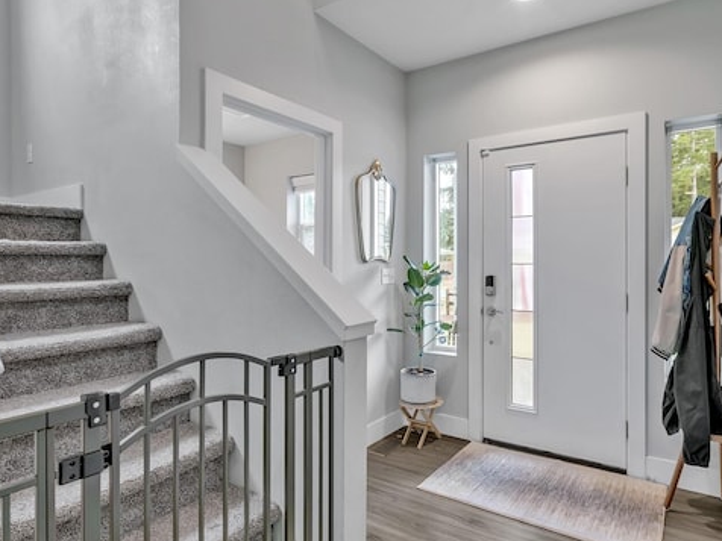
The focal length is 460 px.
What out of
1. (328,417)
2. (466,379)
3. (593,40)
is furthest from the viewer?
(466,379)

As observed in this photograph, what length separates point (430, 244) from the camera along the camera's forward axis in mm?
3519

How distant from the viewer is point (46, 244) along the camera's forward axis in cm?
231

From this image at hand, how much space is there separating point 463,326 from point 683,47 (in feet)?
7.03

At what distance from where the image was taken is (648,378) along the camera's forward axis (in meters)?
2.58

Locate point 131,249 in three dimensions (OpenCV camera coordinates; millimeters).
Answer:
(-1112, -104, 2364)

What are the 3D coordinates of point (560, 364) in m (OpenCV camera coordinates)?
(1.28, 0.60, 2.87)

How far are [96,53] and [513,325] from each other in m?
2.91

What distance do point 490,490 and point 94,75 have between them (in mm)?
3090

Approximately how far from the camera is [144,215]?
7.46 ft

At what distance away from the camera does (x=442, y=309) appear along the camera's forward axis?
11.4 feet

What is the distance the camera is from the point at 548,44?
2.91m

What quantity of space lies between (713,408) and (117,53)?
3293mm

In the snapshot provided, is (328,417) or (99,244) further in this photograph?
(99,244)

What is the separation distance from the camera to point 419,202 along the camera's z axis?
3.50 meters

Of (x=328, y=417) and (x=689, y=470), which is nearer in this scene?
(x=328, y=417)

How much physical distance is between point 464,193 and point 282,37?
5.07 ft

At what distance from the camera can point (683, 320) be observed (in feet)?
6.48

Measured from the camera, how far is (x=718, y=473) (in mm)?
2335

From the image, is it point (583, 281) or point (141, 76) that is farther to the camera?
point (583, 281)

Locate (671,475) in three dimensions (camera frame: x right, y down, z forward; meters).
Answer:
(1.76, 1.16, 2.49)

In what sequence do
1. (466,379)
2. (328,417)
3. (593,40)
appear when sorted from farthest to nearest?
(466,379)
(593,40)
(328,417)

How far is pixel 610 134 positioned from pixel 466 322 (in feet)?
5.00
